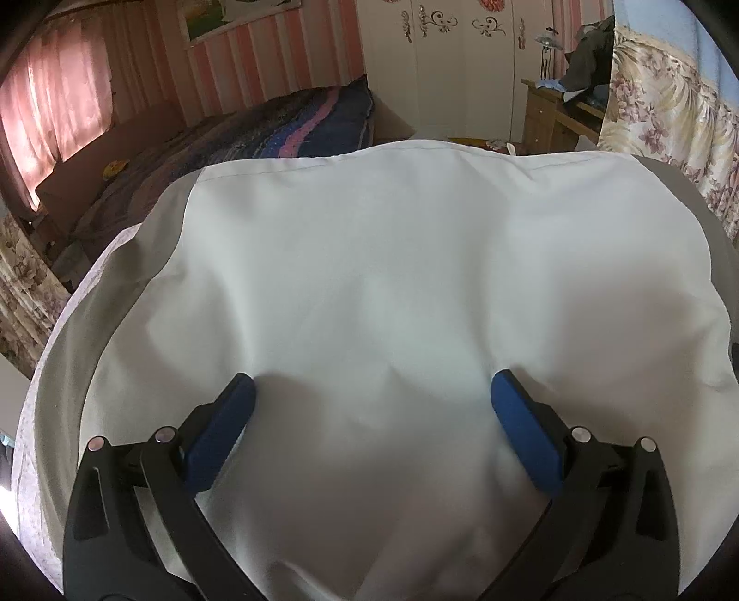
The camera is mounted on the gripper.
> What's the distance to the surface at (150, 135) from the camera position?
74 inches.
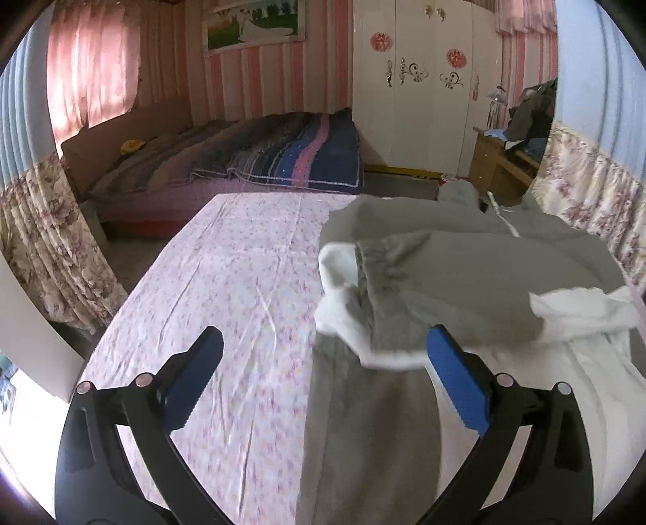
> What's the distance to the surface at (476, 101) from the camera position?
71 inches.
